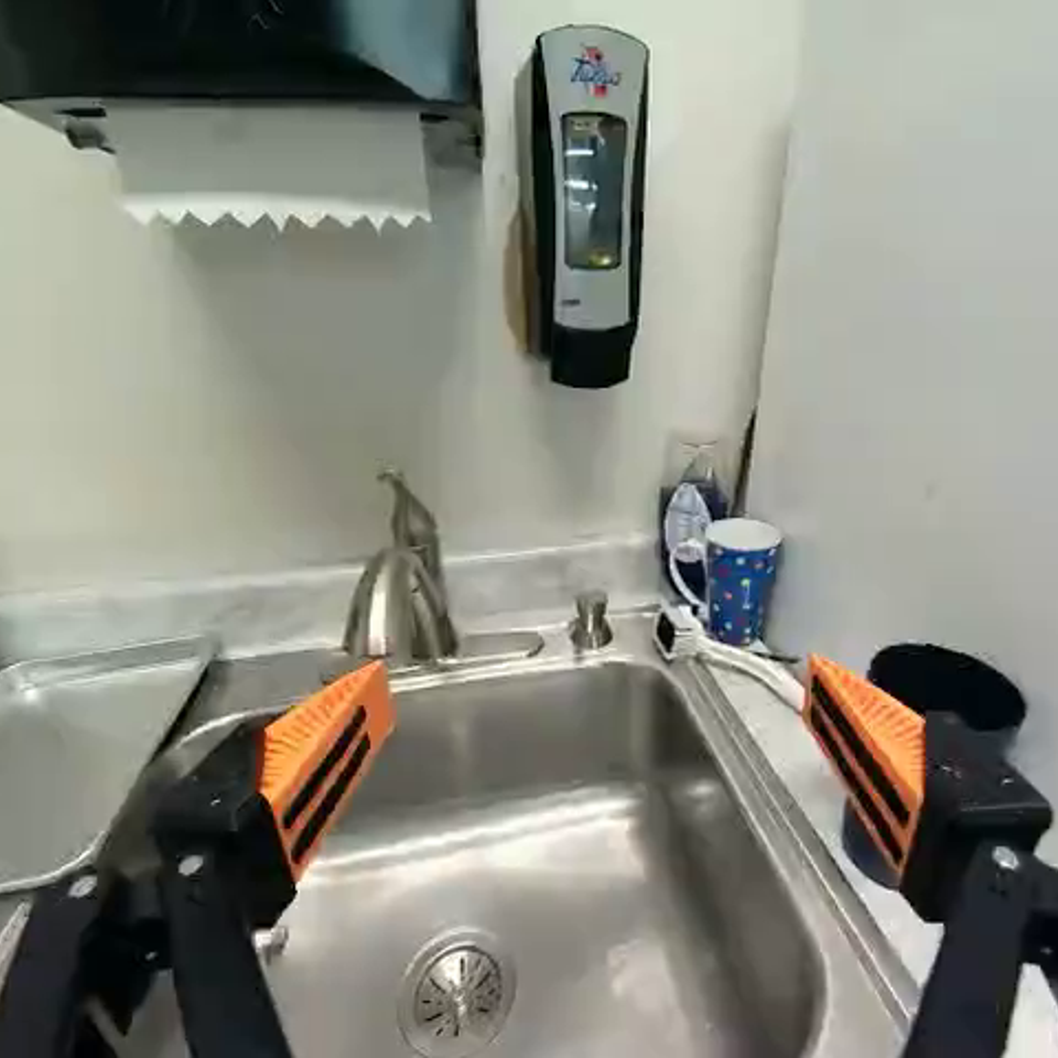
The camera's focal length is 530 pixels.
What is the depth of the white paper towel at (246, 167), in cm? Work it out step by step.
Real size ≈ 19.3 cm
Opposite edges: (120, 167), (424, 167)
Size in pixels = 424 - 120 = 304 px
Distance = focal length · real size / size in pixels = 530 · 19.3 / 304 = 33.6 cm
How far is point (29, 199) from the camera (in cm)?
45.3
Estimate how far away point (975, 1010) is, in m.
0.079
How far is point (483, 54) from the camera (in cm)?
47.7
